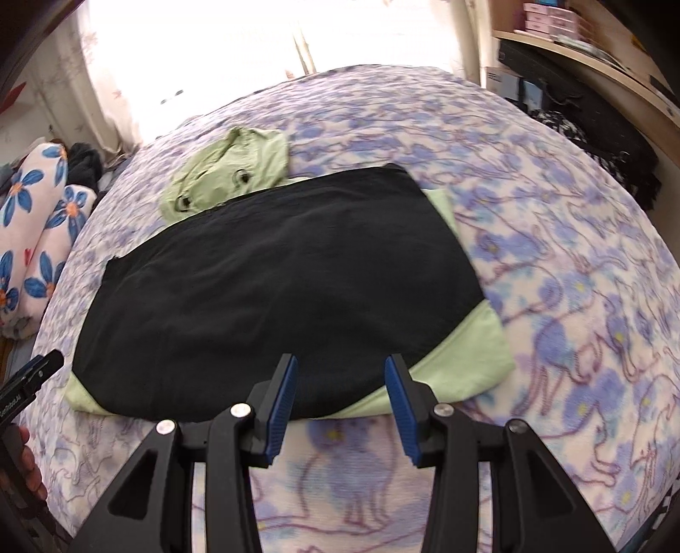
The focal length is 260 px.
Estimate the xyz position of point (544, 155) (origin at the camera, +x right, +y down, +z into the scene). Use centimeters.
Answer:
(35.1, -23.6, 29.9)

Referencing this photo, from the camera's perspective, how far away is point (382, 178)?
299 millimetres

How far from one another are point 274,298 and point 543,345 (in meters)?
0.238

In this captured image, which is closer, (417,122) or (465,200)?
(465,200)

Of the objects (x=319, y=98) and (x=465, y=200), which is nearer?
(x=465, y=200)

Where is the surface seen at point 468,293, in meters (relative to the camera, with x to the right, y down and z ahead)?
(0.099, 0.000, 0.186)

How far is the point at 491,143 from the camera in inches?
13.61

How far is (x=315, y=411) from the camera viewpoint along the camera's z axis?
0.171 metres

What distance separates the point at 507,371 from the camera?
0.155m

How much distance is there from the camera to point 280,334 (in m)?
0.203

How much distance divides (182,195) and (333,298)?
358mm

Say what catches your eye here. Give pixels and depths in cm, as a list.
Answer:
- green hem [468,366]: 16.6 cm

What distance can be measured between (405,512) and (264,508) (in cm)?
10.2

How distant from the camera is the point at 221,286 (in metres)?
0.252

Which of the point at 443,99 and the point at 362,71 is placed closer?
the point at 443,99

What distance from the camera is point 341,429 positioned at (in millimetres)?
170

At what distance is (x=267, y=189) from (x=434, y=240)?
23.9cm

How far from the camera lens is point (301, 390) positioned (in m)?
0.177
